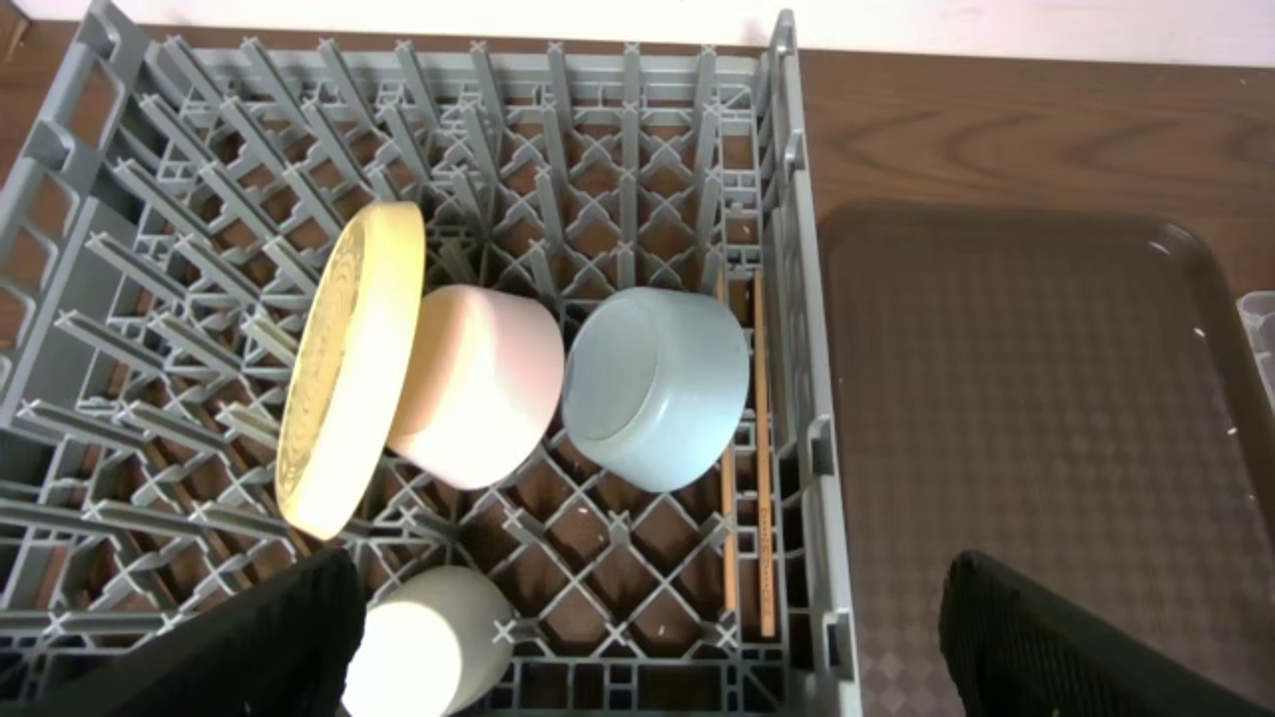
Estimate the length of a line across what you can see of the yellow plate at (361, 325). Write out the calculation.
Physical size ≈ 16.2 cm
Edges: (305, 531), (395, 203)
Apparent size = sqrt((395 - 305)^2 + (531 - 203)^2) = 340 px
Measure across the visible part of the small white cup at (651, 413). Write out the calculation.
Physical size ≈ 10.8 cm
Edges: (641, 489), (669, 290)
Apparent size = sqrt((669 - 641)^2 + (489 - 290)^2) = 201 px
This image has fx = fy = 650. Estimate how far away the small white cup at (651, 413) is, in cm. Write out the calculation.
Depth = focal length * physical size / apparent size = 650 * 10.8 / 201 = 34.9 cm
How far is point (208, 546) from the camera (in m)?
0.39
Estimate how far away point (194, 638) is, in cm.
6.8
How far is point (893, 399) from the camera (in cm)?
44.3
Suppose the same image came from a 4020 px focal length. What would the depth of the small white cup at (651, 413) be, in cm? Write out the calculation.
Depth = focal length * physical size / apparent size = 4020 * 10.8 / 201 = 216.0 cm
